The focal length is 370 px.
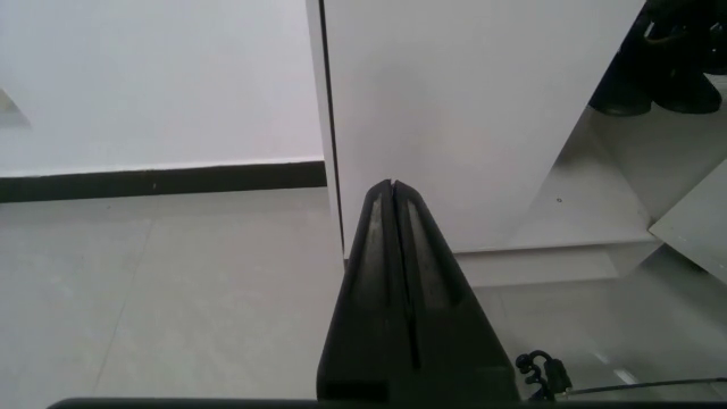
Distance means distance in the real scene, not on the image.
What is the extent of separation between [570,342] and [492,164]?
1.403ft

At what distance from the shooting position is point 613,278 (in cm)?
73.2

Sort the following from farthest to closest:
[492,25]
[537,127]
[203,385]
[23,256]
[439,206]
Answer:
1. [23,256]
2. [203,385]
3. [439,206]
4. [537,127]
5. [492,25]

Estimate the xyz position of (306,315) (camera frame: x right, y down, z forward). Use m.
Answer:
(-0.098, 0.193, 0.673)

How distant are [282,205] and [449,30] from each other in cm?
56.8

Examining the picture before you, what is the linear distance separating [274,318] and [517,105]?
1.732ft

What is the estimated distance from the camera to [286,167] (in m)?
0.785

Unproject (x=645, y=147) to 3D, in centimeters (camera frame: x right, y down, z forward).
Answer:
(48.9, -10.6, 62.3)

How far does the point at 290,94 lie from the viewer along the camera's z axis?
2.195ft

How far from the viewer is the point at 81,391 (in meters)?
0.583

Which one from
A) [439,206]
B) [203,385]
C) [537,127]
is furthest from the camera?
[203,385]

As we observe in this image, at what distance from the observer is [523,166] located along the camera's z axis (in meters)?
0.446

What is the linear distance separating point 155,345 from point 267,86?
0.494m

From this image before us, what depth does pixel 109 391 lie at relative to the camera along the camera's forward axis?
0.584m

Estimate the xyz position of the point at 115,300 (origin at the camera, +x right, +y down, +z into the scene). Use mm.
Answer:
(-456, 171, 687)

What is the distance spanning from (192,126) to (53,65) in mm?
223

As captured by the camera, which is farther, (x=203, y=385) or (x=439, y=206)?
(x=203, y=385)

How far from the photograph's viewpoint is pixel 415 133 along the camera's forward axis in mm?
394

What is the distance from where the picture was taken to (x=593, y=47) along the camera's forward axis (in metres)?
0.331

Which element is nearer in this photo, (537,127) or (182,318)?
(537,127)

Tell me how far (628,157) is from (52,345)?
3.529 feet

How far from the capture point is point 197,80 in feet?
2.095
